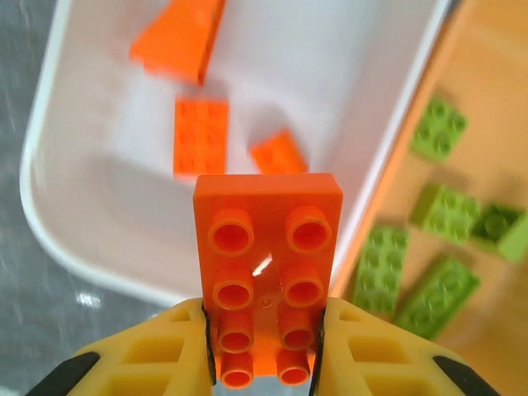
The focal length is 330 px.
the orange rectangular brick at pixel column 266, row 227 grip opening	3.1cm
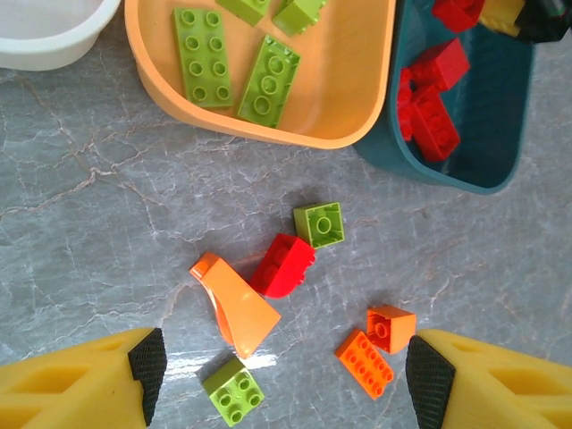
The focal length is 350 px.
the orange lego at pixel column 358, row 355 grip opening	3.0cm
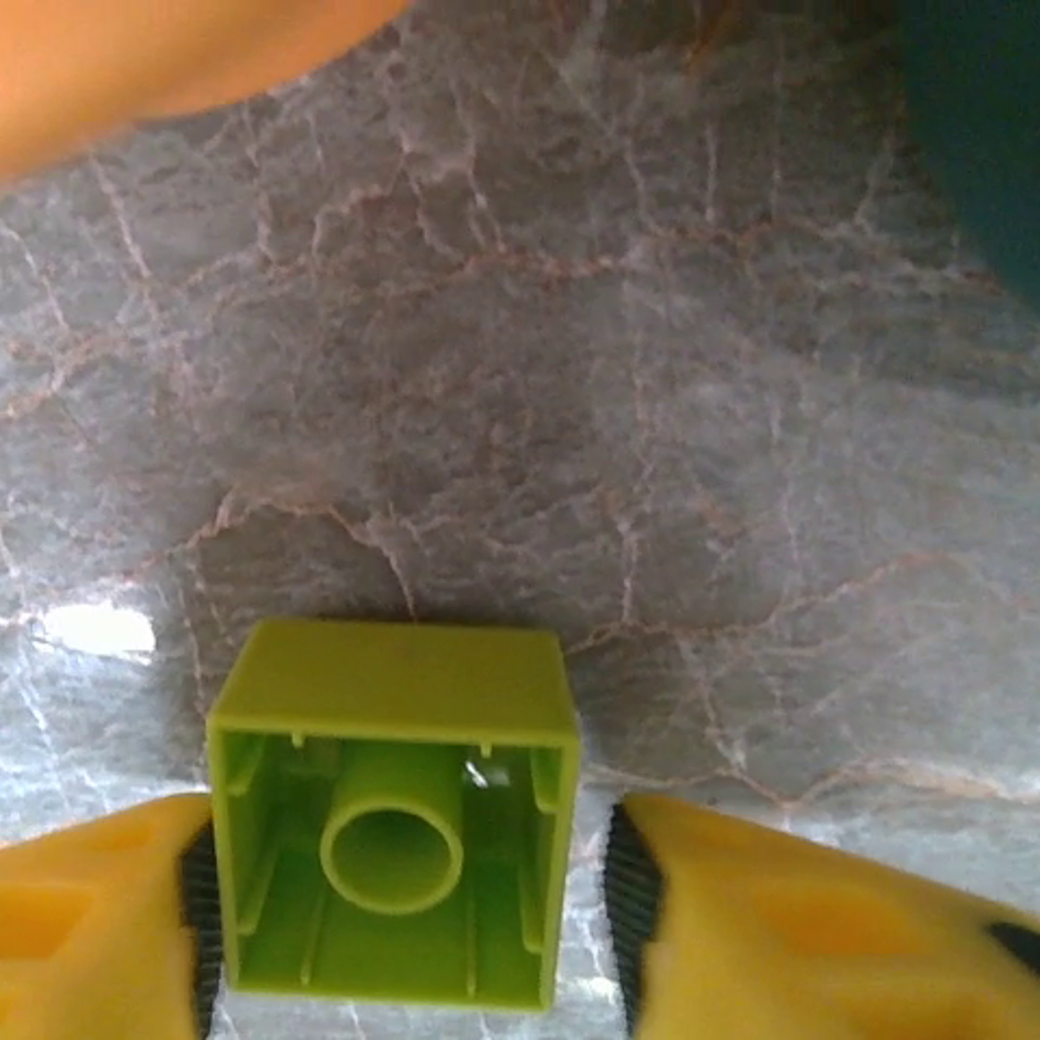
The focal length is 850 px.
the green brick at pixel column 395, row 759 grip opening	3.2cm
